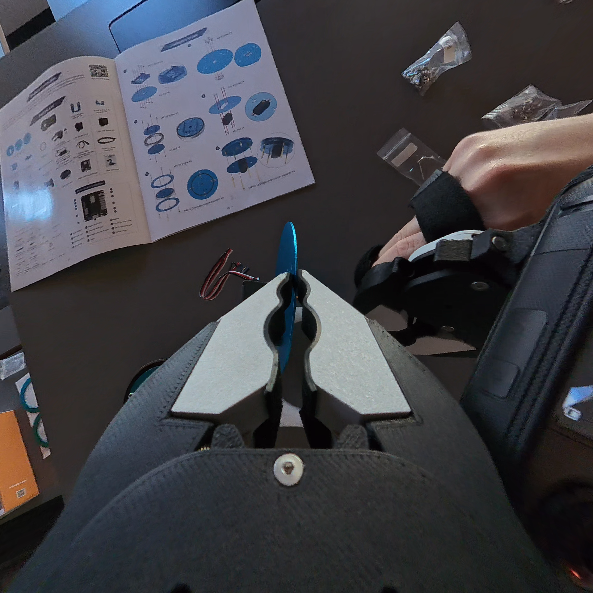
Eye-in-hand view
The open instruction booklet @ (144,144) sits 12.7 in from the camera.
Measured in 3D, the distance from the open instruction booklet @ (144,144) to the point at (67,121) is 4.3 in.
Along the camera's viewing axis, the point at (22,503) is 29.1 in out.
Measured from the camera, the point at (469,78) is 10.7 in away.
The direct distance between the point at (443,207) and the point at (469,78) works out to 10.2 in.
